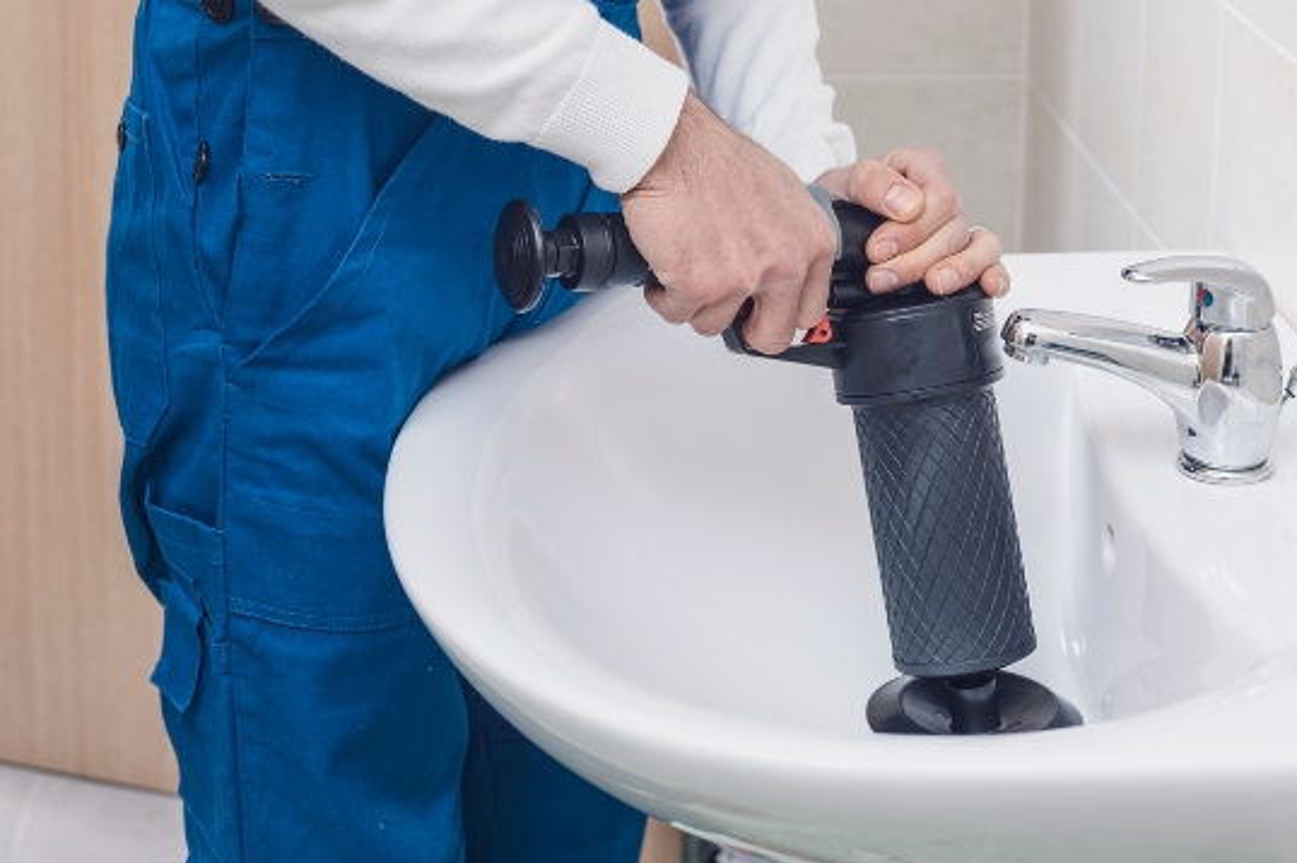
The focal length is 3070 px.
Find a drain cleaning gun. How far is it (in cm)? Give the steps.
Position in the image: (900, 451)
Opposite edges: (524, 201), (1078, 721)
Span in the image = sqrt((1078 - 524)**2 + (721 - 201)**2) = 760 px
Real span ~ 35.1 cm
Depth = focal length * real span / span in the image = 3070 * 35.1 / 760 = 141.8 cm
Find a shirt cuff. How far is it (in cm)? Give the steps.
Position in the image: (618, 112)
Opposite edges: (589, 172), (647, 49)
Span in the image = sqrt((647 - 589)**2 + (172 - 49)**2) = 136 px
Real span ~ 6.2 cm
Depth = focal length * real span / span in the image = 3070 * 6.2 / 136 = 140.0 cm
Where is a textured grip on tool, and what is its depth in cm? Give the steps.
Position in the image: (946, 536)
Opposite edges: (922, 403), (970, 673)
Span in the image = sqrt((970 - 922)**2 + (673 - 403)**2) = 274 px
Real span ~ 12.6 cm
Depth = focal length * real span / span in the image = 3070 * 12.6 / 274 = 141.2 cm
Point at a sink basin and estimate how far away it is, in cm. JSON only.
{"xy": [1148, 620], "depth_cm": 144.4}
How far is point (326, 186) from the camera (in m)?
1.487
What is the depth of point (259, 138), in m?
1.480
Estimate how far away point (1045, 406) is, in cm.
161.0
